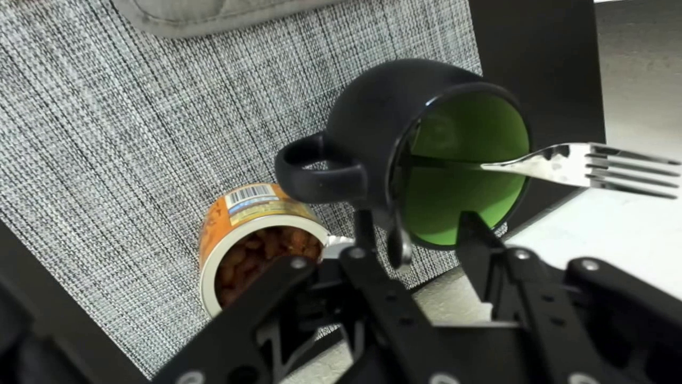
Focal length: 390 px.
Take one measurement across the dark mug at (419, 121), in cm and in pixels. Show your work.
True span: about 8.7 cm
Edge pixels: (381, 225), (441, 63)
Apparent span = sqrt((441 - 381)^2 + (225 - 63)^2) = 173 px
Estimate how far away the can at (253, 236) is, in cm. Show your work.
True span: about 7.2 cm
Edge pixels: (199, 266), (309, 207)
Apparent span = sqrt((309 - 199)^2 + (266 - 207)^2) = 125 px
Depth = focal length * true span / apparent span = 390 * 7.2 / 125 = 22.5 cm
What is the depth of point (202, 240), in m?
0.241
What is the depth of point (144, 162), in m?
0.240
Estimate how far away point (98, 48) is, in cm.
21.2
